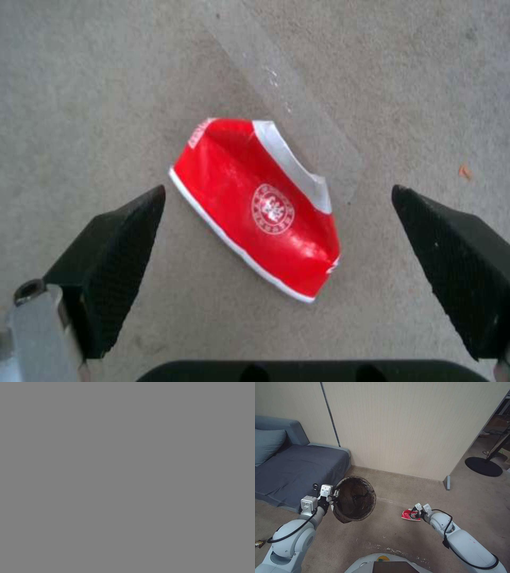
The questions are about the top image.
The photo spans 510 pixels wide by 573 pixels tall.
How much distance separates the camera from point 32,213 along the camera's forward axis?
24.1 centimetres

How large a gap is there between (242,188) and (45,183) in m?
0.190

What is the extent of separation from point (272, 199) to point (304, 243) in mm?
44

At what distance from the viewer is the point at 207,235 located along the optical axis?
26.8 centimetres

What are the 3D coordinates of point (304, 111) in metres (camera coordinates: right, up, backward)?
(0.056, 0.070, -0.304)

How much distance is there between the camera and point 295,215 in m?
0.238

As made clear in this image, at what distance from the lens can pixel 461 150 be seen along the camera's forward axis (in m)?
0.338

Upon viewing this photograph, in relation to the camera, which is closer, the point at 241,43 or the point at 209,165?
the point at 209,165

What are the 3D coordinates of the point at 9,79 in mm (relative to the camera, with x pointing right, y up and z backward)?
(-240, 82, -249)

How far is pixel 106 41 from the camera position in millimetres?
269

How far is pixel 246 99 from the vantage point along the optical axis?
0.959 ft

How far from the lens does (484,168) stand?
34.2 cm

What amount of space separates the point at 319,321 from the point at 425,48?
0.991ft

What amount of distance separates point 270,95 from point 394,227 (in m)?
0.187

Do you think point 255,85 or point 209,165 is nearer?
point 209,165

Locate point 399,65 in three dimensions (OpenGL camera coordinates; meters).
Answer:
(0.186, 0.123, -0.334)

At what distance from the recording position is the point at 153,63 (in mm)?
276

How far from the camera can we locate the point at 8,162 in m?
0.241

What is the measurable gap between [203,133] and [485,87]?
0.391 m

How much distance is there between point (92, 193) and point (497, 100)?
0.518m

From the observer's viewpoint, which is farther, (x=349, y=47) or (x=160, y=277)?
(x=349, y=47)
